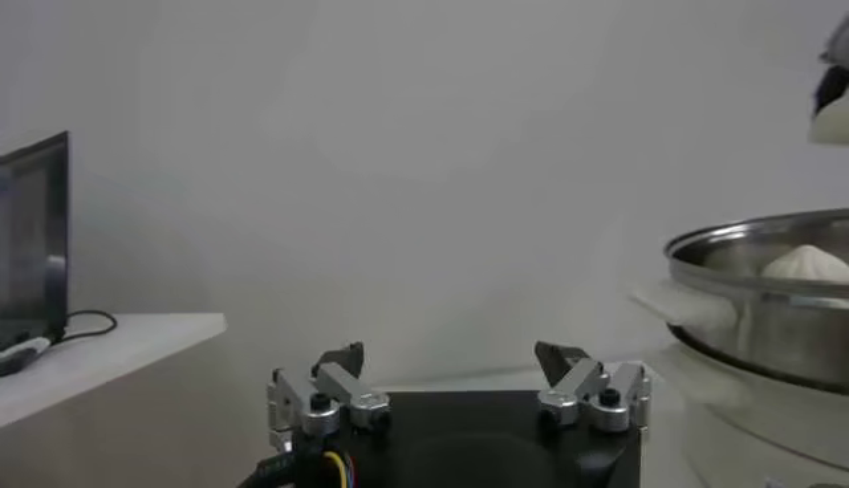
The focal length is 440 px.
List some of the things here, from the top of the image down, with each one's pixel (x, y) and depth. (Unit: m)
1. black monitor: [33, 177]; 0.600 m
2. white steamed bun: [804, 261]; 0.403 m
3. metal steamer pot: [795, 332]; 0.288 m

